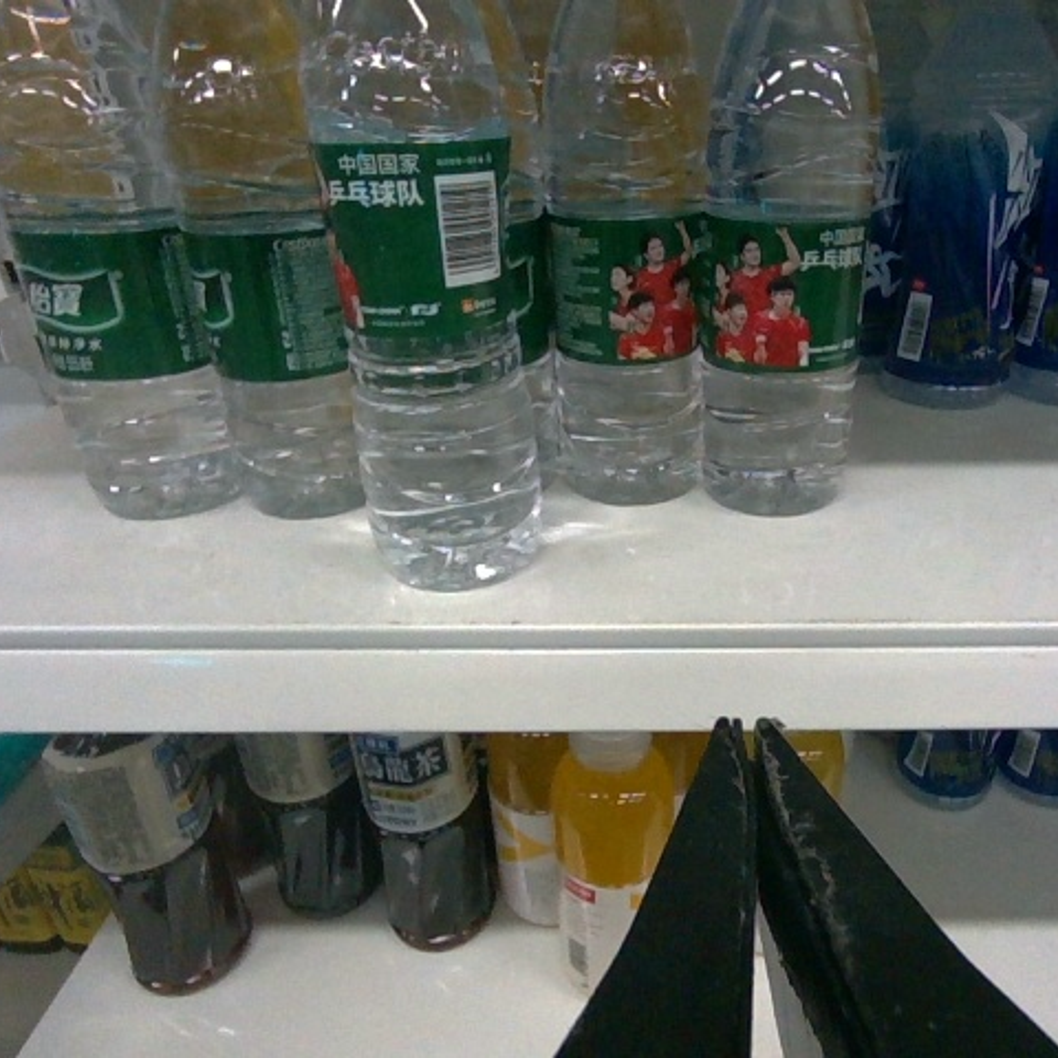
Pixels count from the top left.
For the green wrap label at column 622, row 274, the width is 5.1 cm.
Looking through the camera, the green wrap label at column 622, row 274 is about 32.4 cm away.
